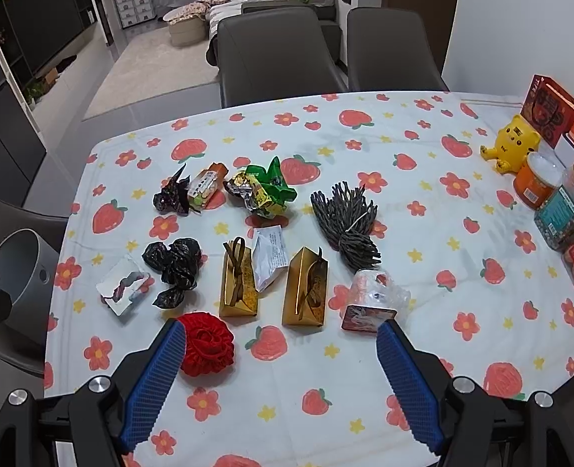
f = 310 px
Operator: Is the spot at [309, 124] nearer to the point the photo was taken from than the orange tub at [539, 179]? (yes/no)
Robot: no
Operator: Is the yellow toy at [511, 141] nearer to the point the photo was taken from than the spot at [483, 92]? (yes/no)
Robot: yes
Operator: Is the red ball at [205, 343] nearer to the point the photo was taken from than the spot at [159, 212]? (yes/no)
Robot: yes
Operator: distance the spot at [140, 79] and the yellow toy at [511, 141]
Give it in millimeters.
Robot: about 3089 millimeters
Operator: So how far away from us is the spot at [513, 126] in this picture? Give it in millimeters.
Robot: about 511 millimeters
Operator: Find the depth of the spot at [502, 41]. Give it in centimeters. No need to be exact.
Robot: about 75 centimeters
